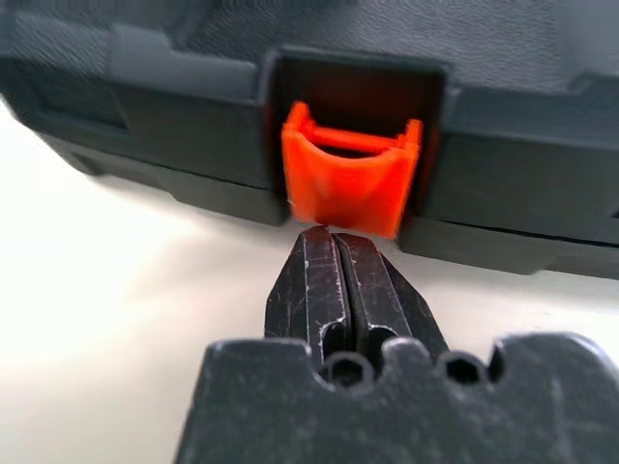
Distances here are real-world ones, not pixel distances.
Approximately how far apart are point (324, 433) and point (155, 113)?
0.076 m

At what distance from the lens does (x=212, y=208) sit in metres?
0.124

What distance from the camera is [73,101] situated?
9.6 centimetres

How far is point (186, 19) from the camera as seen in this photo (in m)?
0.083

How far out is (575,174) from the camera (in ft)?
0.225

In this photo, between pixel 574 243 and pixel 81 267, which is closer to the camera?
pixel 574 243

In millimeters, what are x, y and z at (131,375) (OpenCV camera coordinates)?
(-48, 40, 105)

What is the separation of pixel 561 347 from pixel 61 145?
0.452 feet

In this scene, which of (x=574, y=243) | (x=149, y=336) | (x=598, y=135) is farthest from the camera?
(x=149, y=336)

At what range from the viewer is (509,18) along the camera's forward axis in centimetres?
7.5

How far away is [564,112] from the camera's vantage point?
6.4 centimetres

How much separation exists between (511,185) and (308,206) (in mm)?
43

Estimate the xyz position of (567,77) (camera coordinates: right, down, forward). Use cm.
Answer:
(4.6, -2.7, 6.6)

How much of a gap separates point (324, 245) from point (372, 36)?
44mm

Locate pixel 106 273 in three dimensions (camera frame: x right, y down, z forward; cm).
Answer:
(-6.4, 1.3, 12.2)

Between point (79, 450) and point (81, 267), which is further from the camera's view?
point (81, 267)

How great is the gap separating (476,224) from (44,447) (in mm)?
121

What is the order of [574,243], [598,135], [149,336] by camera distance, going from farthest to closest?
[149,336], [574,243], [598,135]

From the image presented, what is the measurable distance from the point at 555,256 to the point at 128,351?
11.7cm

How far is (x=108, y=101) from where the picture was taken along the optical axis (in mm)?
91

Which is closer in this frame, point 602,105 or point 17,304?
point 602,105

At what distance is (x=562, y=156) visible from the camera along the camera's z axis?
2.60 inches

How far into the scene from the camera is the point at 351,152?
82 millimetres
